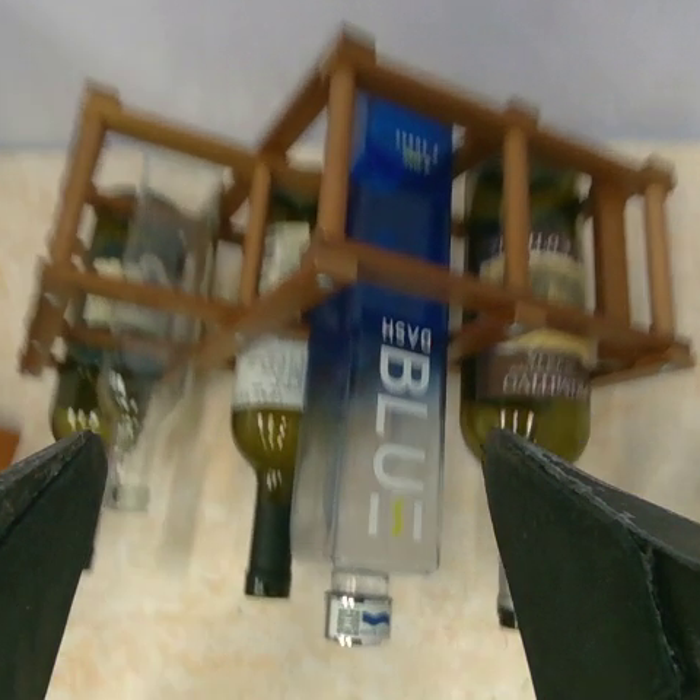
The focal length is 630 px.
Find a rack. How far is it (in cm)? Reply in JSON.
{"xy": [639, 350], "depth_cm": 34.9}
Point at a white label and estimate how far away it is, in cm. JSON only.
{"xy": [359, 616], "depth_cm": 29.7}
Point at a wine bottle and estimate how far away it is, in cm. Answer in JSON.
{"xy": [527, 378], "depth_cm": 34.4}
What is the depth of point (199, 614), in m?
0.484
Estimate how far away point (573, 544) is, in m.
0.100
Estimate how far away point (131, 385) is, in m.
0.387
